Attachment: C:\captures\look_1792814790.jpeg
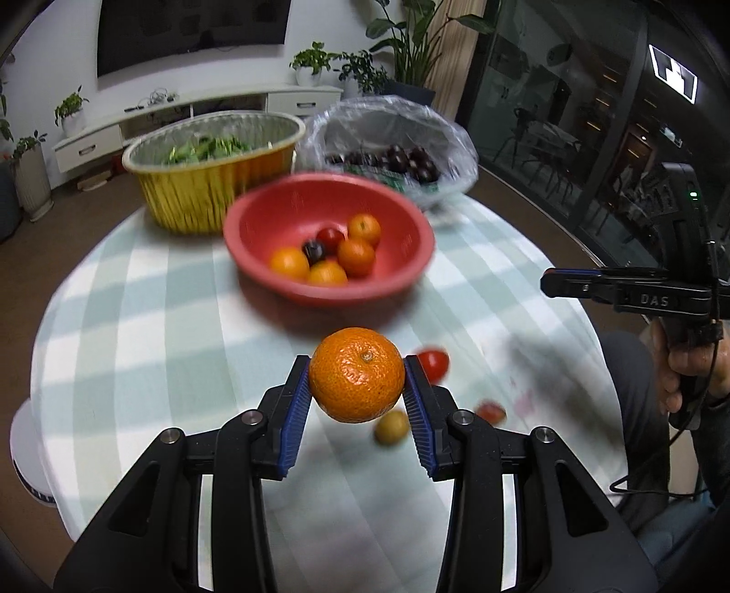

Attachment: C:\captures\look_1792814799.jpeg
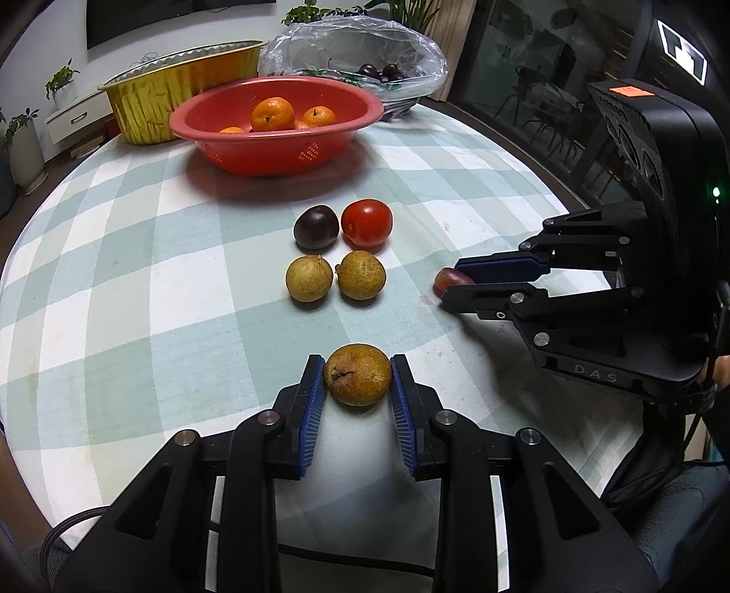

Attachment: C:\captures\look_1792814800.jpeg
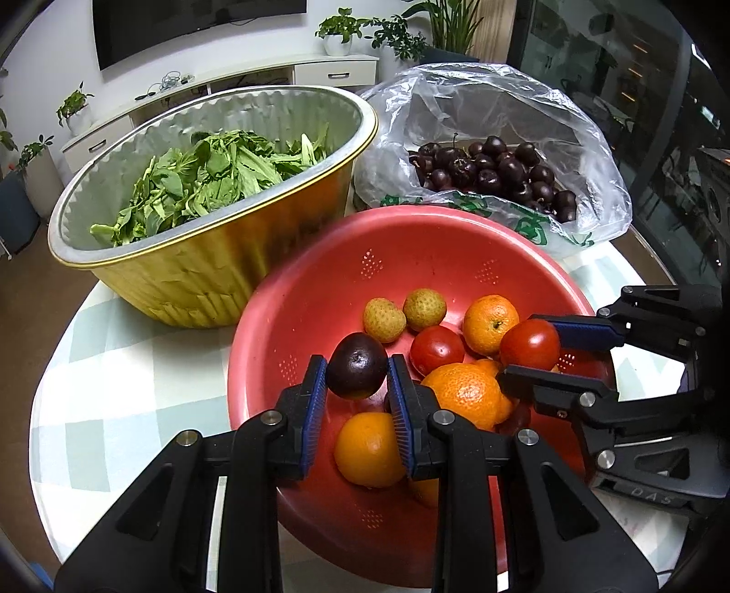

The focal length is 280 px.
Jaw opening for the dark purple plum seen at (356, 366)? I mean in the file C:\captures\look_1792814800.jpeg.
around 2.4 cm
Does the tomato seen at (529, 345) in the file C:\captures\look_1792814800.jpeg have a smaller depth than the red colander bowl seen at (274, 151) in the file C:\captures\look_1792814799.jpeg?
yep
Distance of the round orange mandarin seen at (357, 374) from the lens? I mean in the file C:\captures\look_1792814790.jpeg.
around 9.7 cm
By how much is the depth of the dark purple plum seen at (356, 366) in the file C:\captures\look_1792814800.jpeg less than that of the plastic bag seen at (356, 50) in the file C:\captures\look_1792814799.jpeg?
22.5 cm
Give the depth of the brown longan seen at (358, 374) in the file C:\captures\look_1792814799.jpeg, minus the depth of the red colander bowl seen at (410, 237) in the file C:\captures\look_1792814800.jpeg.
-6.3 cm
